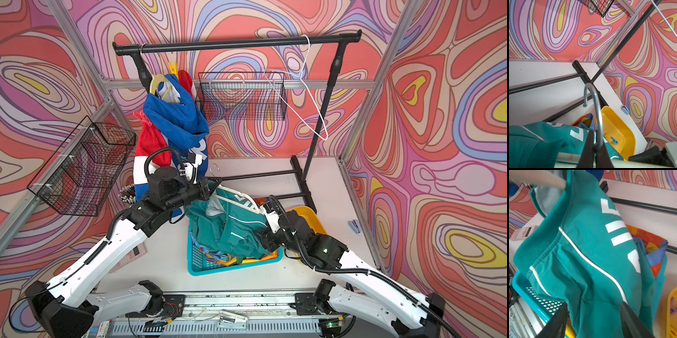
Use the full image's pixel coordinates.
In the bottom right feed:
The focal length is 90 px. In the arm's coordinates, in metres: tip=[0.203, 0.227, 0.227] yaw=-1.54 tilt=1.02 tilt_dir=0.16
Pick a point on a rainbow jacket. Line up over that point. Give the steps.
Rainbow jacket: at (652, 247)
Going straight down, the gripper lands at: (607, 312)
Offset right in the picture ≈ 0.119 m
Offset up in the picture ≈ 0.119 m
Picture right, in the arm's axes = (cos(yaw), sin(yaw)) = (cos(-1.54), sin(-1.54)) = (0.031, -1.000)
Picture up, in the arm's axes = (-sin(yaw), cos(yaw)) = (1.000, 0.031)
Move = offset right × picture right + offset up × picture up = 0.119 × (0.031, -1.000) + 0.119 × (1.000, 0.031) = (0.123, -0.115) m
Target = tip + move = (0.203, 0.227) + (0.123, -0.115) = (0.326, 0.112) m
Length of the move = √(0.123² + (-0.115)²) = 0.168 m
Lined up before the move (within 0.02 m)? 0.168 ≥ 0.02, so no
